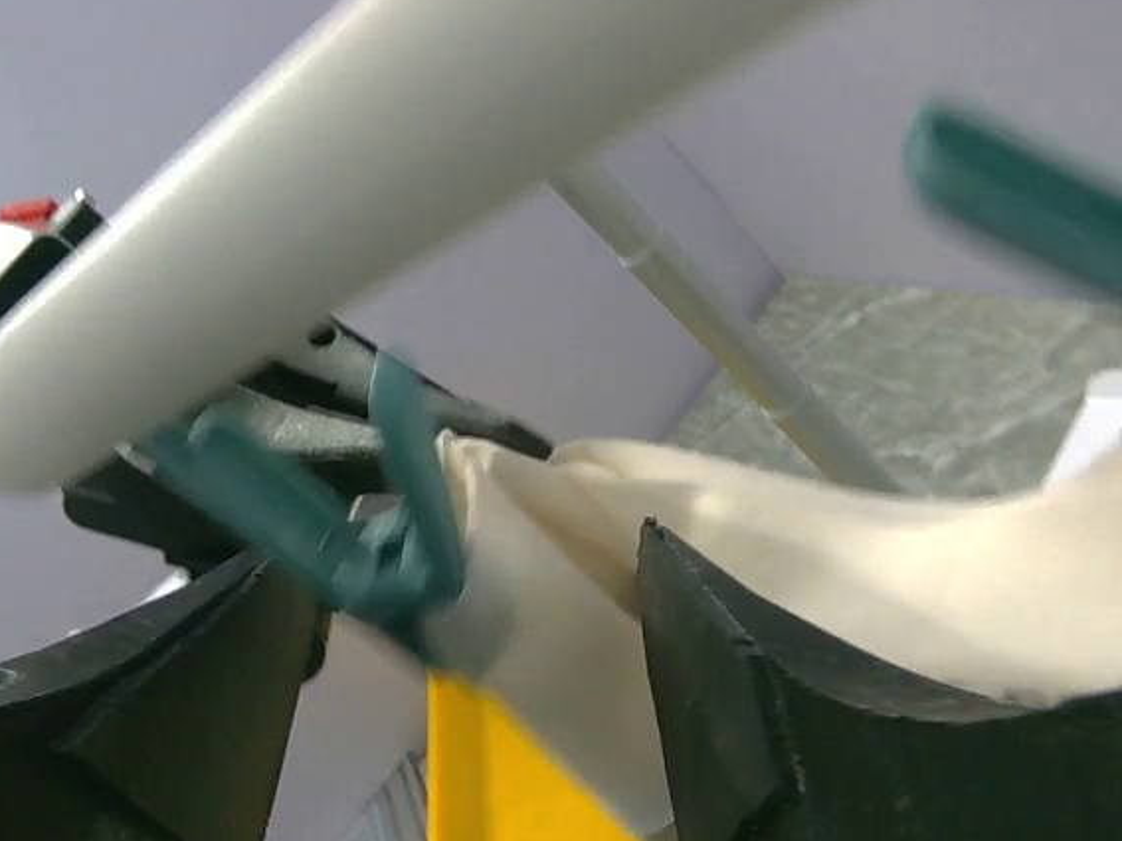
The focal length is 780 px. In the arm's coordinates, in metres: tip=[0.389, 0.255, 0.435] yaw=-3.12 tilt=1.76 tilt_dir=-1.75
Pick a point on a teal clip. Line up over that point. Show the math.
Teal clip: at (384, 566)
Going straight down, the gripper lands: below the picture
Offset right in the picture ≈ -0.008 m
Offset up in the picture ≈ -0.011 m (measured parallel to the ground, though from here the point appears above the landing spot)
Picture right, in the arm's axes = (cos(yaw), sin(yaw)) = (cos(-3.12), sin(-3.12)) = (-1.000, -0.022)
Picture up, in the arm's axes = (-sin(yaw), cos(yaw)) = (0.022, -1.000)
Move = offset right × picture right + offset up × picture up = -0.008 × (-1.000, -0.022) + (-0.011) × (0.022, -1.000) = (0.008, 0.011) m
New position = tip + move = (0.389, 0.255) + (0.008, 0.011) = (0.397, 0.266) m
Distance to move = √(0.008² + 0.011²) = 0.014 m
Lined up before moving (within 0.02 m)? 0.014 < 0.02, so yes
